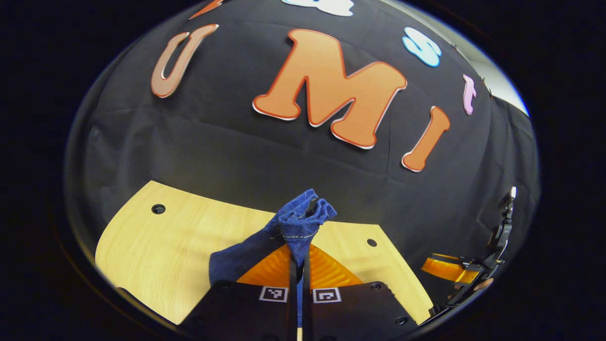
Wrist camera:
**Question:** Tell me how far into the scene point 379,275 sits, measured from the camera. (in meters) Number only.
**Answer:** 0.518

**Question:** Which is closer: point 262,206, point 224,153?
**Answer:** point 224,153

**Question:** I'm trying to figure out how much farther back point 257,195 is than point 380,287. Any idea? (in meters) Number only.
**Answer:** 0.461

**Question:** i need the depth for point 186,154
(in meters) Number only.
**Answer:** 0.393

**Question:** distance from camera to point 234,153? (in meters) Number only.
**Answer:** 0.404

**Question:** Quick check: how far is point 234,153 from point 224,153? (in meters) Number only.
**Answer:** 0.030

